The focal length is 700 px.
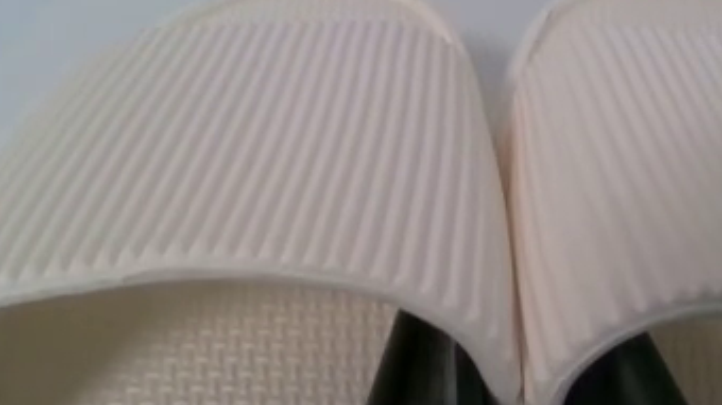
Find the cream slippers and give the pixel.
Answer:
(207, 206)

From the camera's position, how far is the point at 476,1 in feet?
0.817

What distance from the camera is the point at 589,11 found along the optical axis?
6.35 inches

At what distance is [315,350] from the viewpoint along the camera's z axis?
126 mm

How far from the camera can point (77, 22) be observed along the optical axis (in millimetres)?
289

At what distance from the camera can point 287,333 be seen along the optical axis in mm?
128

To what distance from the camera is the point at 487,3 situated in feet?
0.814

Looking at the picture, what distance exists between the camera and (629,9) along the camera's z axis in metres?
0.160
